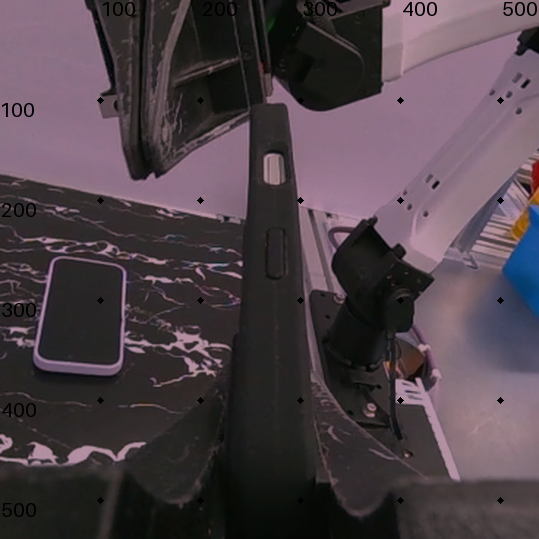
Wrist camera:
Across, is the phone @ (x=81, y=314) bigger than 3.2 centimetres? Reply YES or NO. YES
